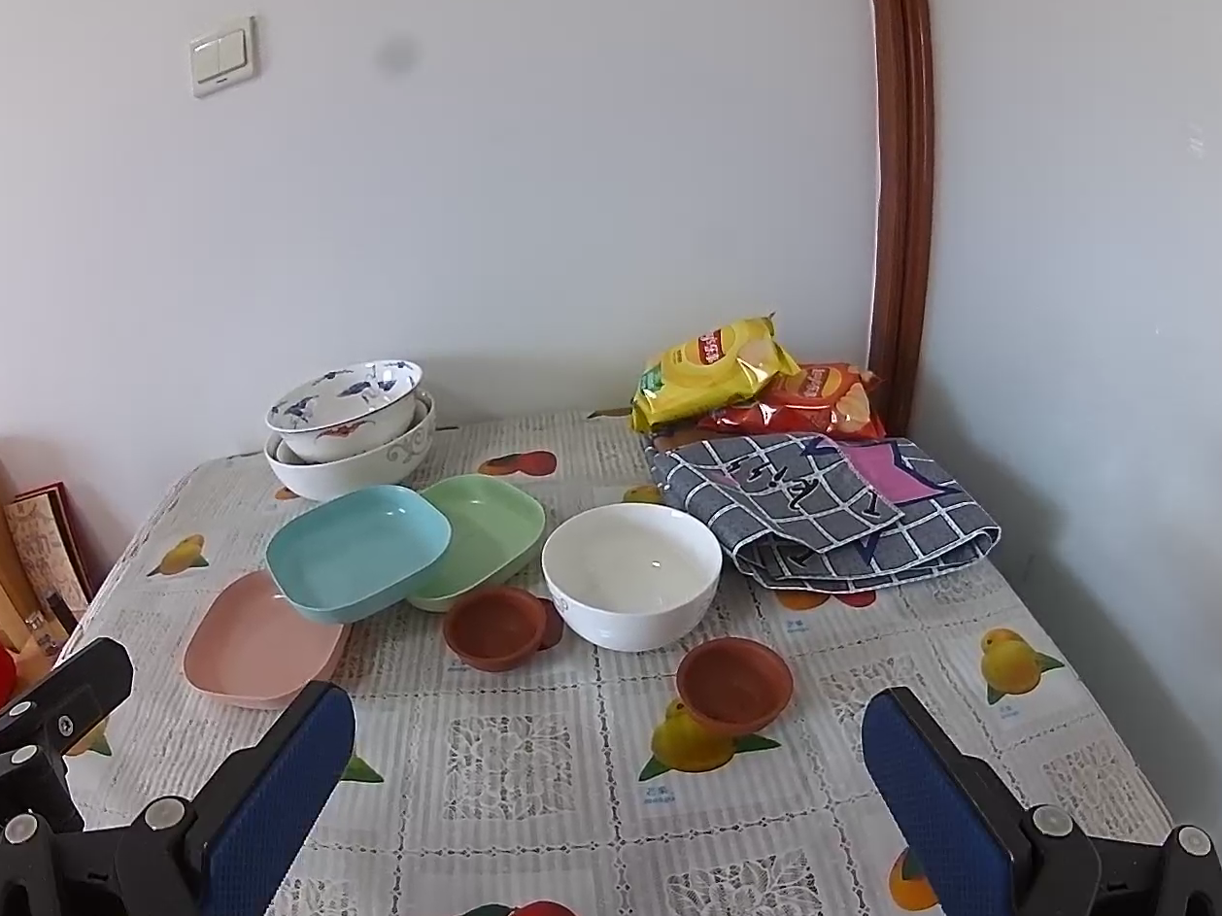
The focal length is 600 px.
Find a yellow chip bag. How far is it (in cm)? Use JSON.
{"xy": [713, 370], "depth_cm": 60.6}
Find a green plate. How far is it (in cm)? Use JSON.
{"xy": [497, 524], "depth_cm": 52.0}
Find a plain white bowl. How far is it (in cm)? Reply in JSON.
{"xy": [632, 576], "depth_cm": 44.3}
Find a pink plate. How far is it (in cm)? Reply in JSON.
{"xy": [254, 651], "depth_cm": 40.7}
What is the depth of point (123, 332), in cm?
58.7
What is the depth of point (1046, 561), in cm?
51.5
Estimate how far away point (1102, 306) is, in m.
0.384
